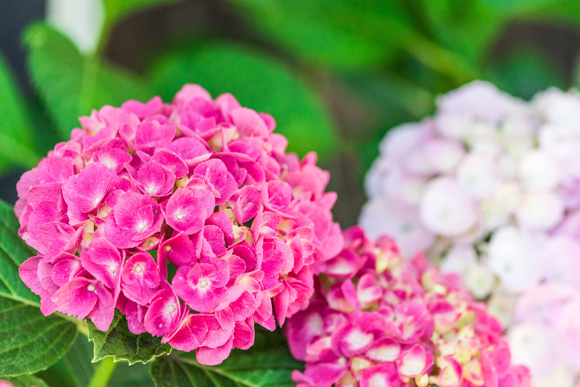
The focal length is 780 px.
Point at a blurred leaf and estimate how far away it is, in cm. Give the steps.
Pixel: (252, 90)
Edges: (166, 53), (335, 135)
Size in pixels = sqrt((335 - 166)**2 + (135 - 53)**2) = 188 px
Actual size ~ 10.0 cm
Distance = focal length * actual size / size in pixels = 780 * 10.0 / 188 = 41.5 cm
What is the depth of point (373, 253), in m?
0.264
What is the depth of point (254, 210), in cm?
22.9
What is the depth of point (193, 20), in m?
0.529
